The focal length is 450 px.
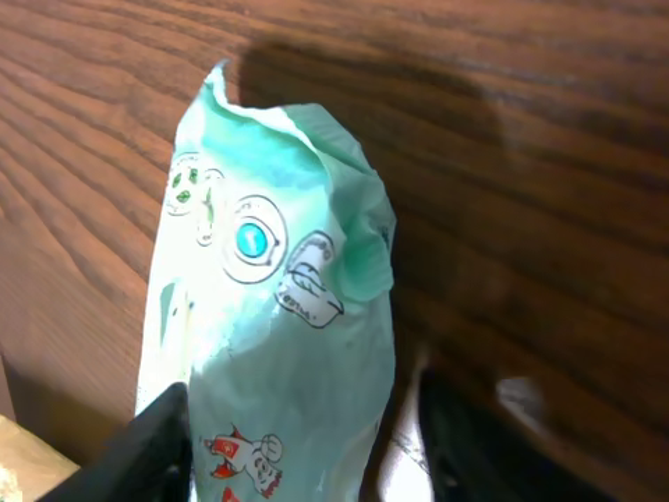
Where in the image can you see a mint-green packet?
(272, 307)

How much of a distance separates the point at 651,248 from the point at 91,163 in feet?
0.535

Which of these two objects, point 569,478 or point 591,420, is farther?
point 591,420

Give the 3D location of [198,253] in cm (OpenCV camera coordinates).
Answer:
(-2.5, 0.0, 8.2)

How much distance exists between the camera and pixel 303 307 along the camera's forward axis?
70mm

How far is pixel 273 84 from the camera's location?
0.359 ft

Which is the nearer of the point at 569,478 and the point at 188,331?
the point at 569,478

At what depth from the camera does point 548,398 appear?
8.6cm

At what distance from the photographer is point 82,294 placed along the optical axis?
6.76 inches

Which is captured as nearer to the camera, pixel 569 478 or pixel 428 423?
pixel 569 478

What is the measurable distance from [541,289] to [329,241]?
41mm

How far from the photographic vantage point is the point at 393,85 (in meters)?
0.094

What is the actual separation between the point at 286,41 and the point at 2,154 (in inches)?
6.64

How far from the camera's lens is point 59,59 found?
159mm

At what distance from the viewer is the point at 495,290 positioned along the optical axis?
88mm

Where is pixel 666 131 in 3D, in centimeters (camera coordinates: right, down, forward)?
(5.0, -1.8, 7.2)

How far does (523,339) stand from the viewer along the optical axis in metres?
0.087
